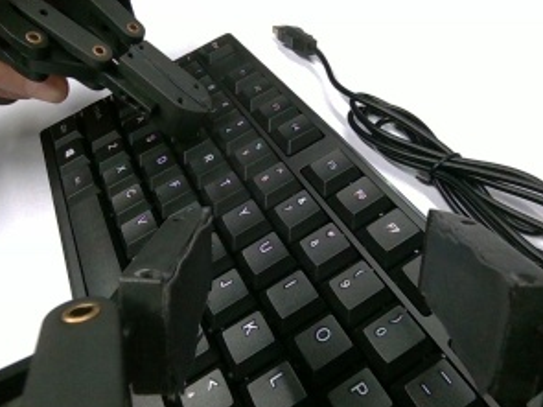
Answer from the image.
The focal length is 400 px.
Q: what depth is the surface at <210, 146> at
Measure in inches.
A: 7.3 inches
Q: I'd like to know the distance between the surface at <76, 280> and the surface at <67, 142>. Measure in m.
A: 0.088 metres
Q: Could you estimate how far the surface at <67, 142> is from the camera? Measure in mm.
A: 216 millimetres
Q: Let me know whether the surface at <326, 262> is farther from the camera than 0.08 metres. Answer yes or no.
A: Yes
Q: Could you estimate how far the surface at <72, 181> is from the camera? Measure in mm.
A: 196 millimetres
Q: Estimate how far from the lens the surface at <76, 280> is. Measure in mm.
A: 163 millimetres
